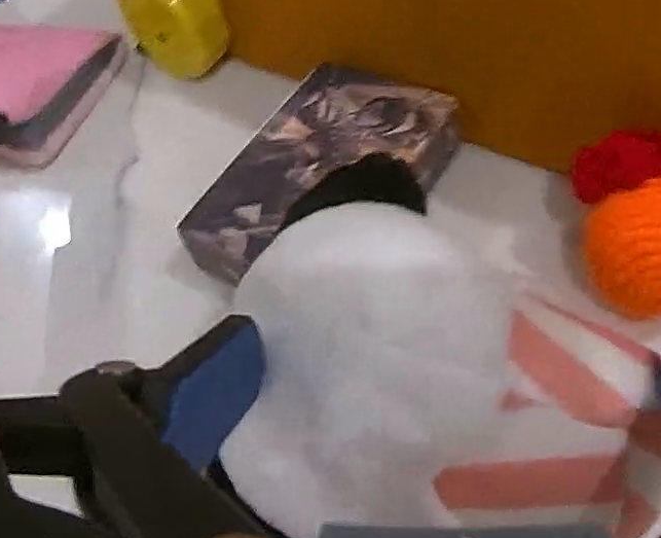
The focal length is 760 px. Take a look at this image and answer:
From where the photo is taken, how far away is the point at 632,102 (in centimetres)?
20.8

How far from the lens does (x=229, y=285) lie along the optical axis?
0.257m

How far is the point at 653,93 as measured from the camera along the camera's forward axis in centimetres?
20.0

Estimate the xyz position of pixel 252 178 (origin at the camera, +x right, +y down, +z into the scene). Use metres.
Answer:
(-0.026, -0.029, 0.249)

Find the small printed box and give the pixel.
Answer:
[327,166]

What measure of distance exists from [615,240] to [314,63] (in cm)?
14.2

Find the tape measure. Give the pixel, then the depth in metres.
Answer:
(170, 13), 0.287 metres

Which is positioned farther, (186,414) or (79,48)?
(79,48)

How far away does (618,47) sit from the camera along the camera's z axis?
195 mm

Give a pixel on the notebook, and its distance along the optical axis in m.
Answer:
(19, 94), 0.304 m

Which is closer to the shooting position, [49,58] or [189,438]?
[189,438]

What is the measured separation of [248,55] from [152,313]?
11.9 centimetres

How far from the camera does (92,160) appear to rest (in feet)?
1.004

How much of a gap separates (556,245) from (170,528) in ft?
0.634

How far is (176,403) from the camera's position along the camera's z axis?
0.106 metres

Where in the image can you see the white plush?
[378, 330]

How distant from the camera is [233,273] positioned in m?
0.241

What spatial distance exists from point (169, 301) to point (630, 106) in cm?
16.1

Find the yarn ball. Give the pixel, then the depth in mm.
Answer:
(653, 245), 189 mm

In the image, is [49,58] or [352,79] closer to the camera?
[352,79]

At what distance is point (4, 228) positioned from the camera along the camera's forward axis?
0.294 m

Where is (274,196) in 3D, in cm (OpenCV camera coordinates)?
(-1.8, -2.2, 24.3)
